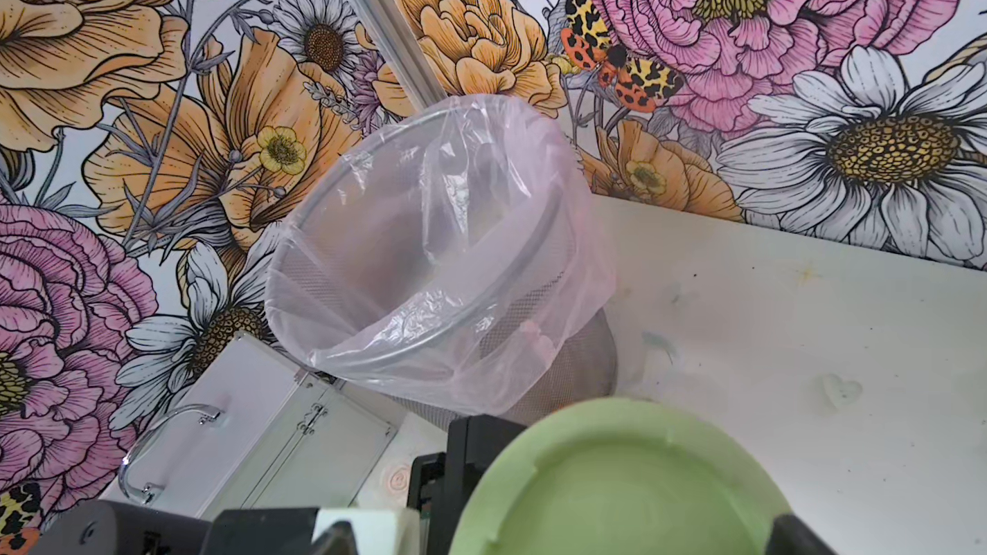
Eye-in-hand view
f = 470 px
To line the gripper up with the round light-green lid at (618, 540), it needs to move 12 mm right.
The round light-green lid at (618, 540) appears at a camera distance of 103 mm.
